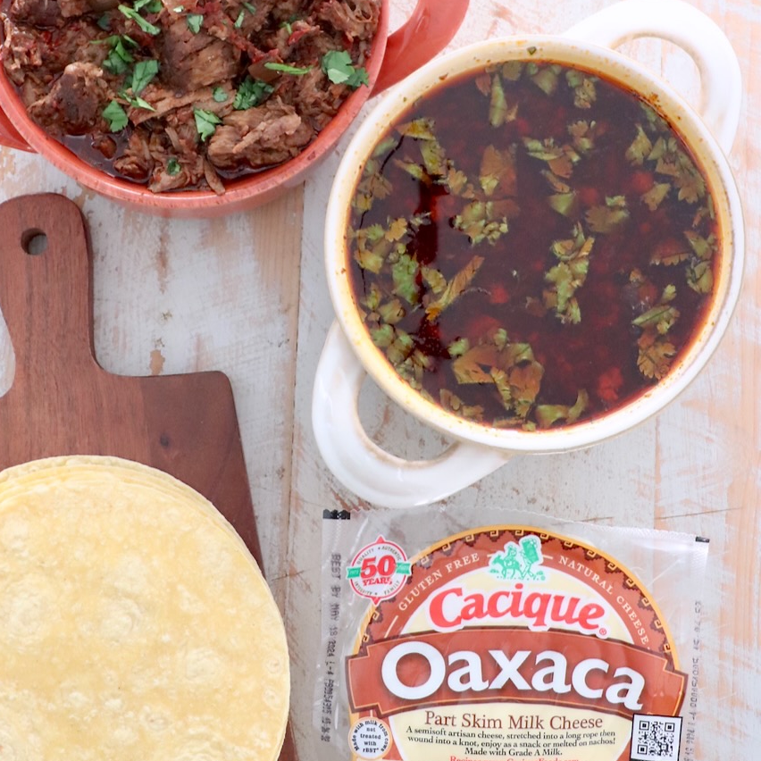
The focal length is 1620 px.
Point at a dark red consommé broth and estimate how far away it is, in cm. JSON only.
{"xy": [532, 246], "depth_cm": 54.6}
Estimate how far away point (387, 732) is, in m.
0.62
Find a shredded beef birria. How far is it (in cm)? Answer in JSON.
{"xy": [190, 14], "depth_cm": 51.8}
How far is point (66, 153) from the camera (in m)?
0.54
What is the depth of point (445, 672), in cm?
61.8
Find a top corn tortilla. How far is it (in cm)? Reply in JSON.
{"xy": [86, 674], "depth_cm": 58.5}
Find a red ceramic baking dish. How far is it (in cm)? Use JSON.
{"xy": [240, 191], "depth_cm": 54.1}
